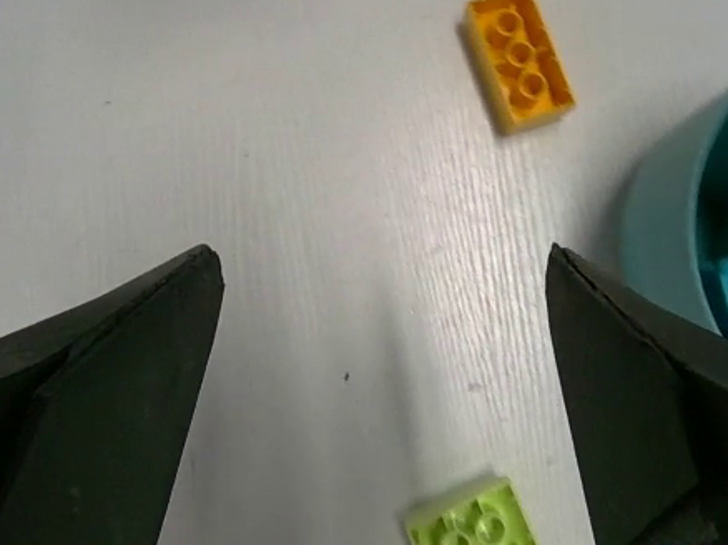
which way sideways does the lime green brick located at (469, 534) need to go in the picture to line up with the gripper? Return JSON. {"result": "left"}
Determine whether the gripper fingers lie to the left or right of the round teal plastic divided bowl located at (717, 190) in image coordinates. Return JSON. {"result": "left"}
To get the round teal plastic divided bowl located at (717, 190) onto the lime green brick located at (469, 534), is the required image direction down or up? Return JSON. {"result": "down"}
